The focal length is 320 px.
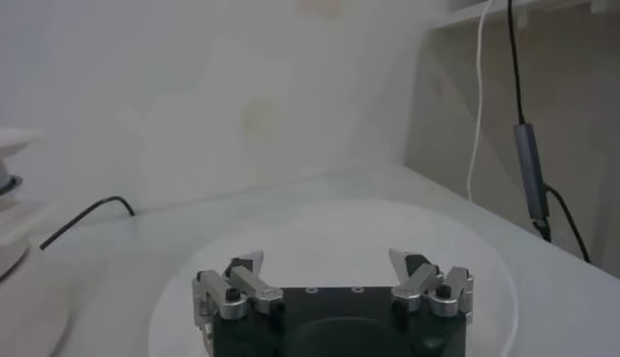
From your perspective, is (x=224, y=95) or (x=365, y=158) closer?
(x=224, y=95)

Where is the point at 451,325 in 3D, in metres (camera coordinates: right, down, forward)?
(0.060, 0.062, 0.138)

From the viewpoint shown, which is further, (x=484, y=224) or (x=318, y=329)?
(x=484, y=224)

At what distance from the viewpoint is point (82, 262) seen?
1.432 ft

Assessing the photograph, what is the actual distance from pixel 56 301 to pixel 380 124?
21.62 inches

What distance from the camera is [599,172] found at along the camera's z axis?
27.08 inches

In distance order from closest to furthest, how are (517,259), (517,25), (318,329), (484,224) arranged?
1. (318,329)
2. (517,259)
3. (484,224)
4. (517,25)

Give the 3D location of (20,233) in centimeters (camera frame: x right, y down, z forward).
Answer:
(-20.0, 3.5, 21.8)

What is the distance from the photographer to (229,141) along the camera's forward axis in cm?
57.7

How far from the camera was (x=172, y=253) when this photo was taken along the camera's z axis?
42.5cm

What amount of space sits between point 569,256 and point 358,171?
376 millimetres

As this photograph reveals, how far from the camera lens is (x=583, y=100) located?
0.67 metres

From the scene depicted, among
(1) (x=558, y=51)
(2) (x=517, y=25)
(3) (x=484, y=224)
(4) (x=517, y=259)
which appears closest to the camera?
(4) (x=517, y=259)

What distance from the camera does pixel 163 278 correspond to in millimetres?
371

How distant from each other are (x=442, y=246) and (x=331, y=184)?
0.28 m

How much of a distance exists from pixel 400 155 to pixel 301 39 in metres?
0.30

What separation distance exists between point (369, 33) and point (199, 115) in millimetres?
338

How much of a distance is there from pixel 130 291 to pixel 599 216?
35.78 inches

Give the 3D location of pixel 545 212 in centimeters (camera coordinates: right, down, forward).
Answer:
(28.7, 3.8, 39.4)

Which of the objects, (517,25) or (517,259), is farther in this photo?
(517,25)

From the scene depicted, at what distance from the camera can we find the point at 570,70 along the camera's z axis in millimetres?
656

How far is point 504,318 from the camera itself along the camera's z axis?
22.0cm

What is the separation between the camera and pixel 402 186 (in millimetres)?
537
